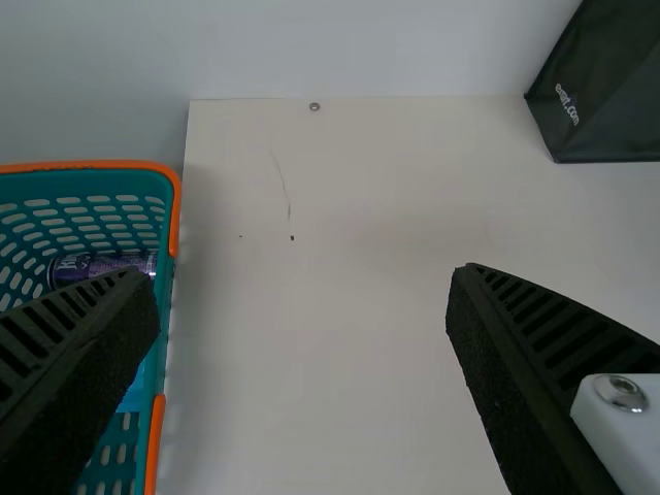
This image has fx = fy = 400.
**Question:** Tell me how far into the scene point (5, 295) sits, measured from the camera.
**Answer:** 478 mm

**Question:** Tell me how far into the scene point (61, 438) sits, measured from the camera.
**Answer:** 73 mm

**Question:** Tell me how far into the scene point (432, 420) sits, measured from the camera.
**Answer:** 373 mm

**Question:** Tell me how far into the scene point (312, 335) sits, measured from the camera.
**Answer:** 404 mm

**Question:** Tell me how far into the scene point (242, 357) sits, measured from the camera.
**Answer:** 390 mm

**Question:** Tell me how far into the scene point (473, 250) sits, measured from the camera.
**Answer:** 462 mm

